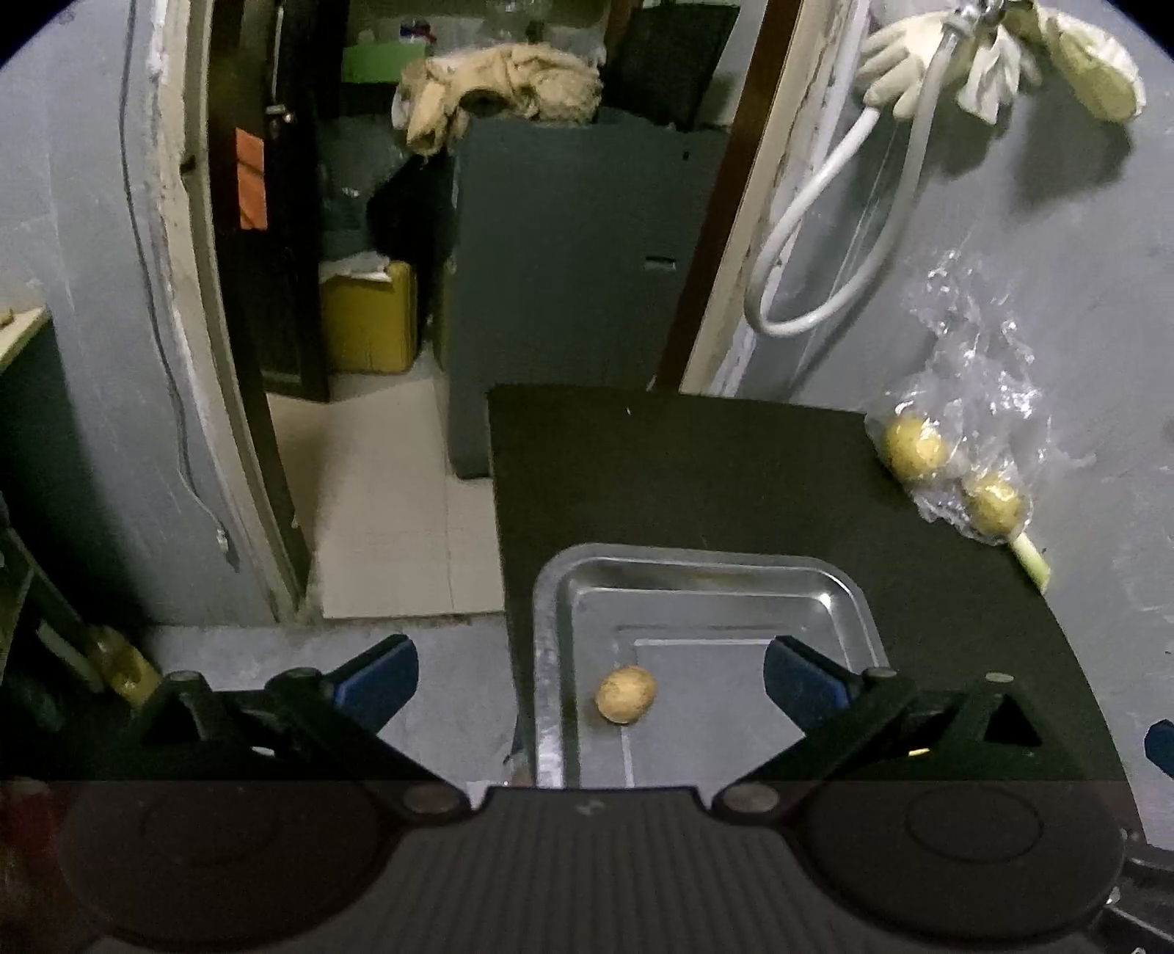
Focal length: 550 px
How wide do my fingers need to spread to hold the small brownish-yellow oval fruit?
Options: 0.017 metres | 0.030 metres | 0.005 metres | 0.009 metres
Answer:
0.030 metres
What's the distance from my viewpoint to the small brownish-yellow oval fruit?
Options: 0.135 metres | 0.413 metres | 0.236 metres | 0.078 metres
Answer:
0.236 metres
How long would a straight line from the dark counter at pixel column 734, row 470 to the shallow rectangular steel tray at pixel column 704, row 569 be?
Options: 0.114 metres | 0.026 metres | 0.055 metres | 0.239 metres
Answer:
0.114 metres
